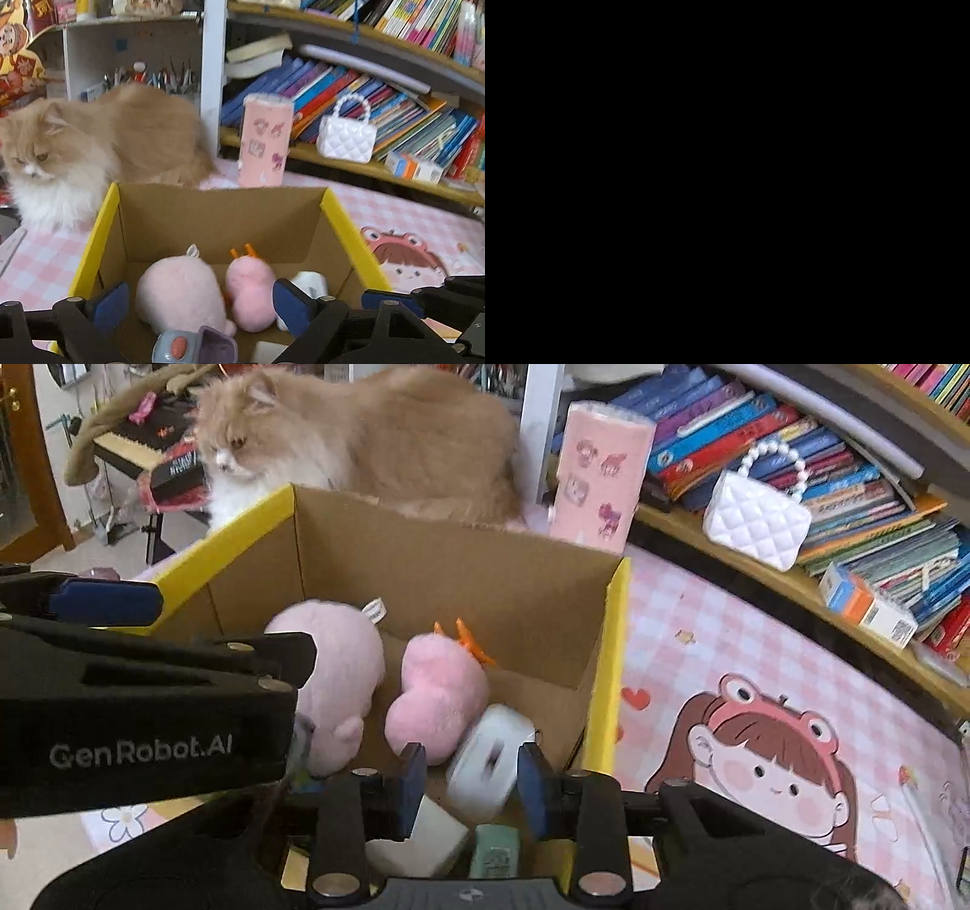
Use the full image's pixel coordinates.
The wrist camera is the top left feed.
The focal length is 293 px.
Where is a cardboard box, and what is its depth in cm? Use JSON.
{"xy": [338, 209], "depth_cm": 27.7}
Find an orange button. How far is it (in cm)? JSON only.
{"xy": [176, 347], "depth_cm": 18.3}
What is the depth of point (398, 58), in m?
0.492
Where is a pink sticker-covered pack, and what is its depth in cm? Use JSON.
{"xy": [266, 139], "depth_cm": 45.8}
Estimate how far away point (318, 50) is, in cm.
48.2
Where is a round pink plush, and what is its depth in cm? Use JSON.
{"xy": [180, 296], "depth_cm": 24.0}
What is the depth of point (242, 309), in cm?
26.7
